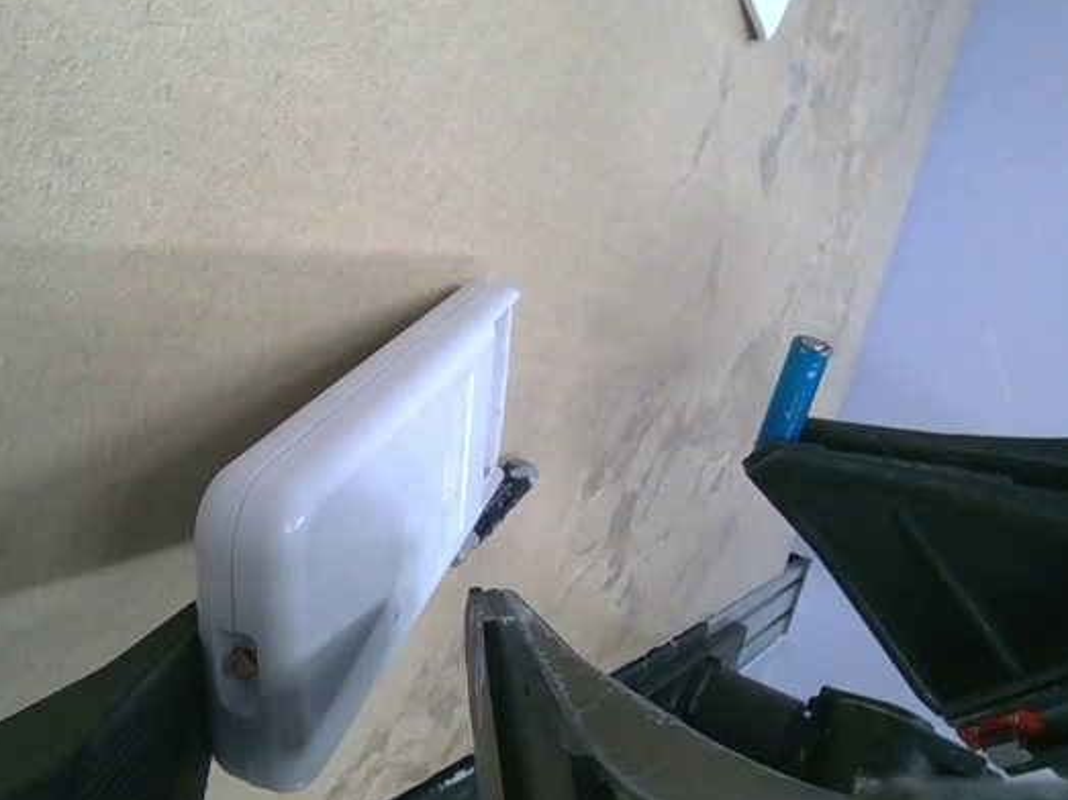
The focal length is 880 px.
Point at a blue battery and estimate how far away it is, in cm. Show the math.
Pixel: (809, 350)
Edges: (778, 440), (814, 338)
Apparent size = sqrt((814 - 778)**2 + (440 - 338)**2) = 108 px
Actual size ~ 2.9 cm
Distance = focal length * actual size / apparent size = 880 * 2.9 / 108 = 23.6 cm
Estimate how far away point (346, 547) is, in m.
0.132
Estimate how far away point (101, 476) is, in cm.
15.4
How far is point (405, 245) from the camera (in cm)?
20.1
